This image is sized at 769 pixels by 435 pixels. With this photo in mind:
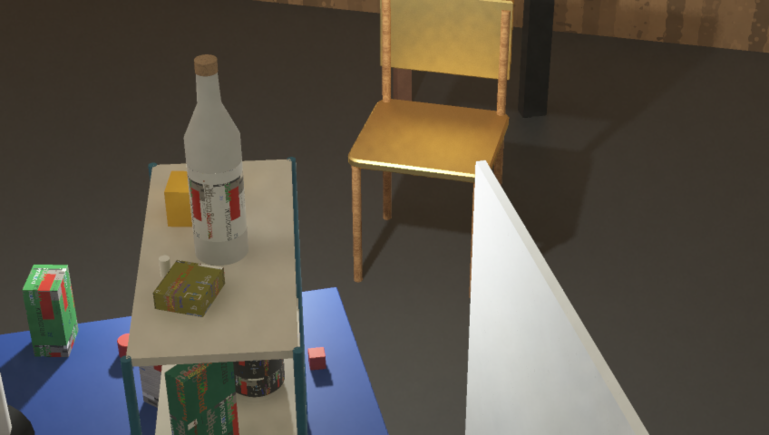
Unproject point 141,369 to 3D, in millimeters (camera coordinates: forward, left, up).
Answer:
(2384, 442, -276)

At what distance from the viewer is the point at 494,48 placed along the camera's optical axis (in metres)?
4.103

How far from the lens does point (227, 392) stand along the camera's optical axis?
6.061 feet

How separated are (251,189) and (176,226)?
14.5cm

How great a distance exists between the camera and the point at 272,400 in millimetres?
2005

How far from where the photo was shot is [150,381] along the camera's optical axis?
238.9 centimetres

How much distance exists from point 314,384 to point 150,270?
28.06 inches

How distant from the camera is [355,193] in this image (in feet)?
13.280

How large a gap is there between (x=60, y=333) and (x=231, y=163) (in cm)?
90.5

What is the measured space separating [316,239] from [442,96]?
1139mm

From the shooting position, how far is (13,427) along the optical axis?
7.080ft

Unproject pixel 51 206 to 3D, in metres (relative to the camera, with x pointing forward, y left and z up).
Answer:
(4.624, 1.177, 0.040)

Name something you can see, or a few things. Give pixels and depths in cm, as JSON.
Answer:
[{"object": "box", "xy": [50, 310], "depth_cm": 248.0}, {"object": "cap", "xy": [164, 265], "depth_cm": 180.0}]

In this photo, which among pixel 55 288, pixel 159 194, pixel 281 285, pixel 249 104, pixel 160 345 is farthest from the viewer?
pixel 249 104

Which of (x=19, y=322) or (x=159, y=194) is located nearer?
(x=159, y=194)

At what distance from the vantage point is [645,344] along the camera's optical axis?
12.971 feet

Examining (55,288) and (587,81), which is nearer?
(55,288)

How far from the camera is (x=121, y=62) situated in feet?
18.306
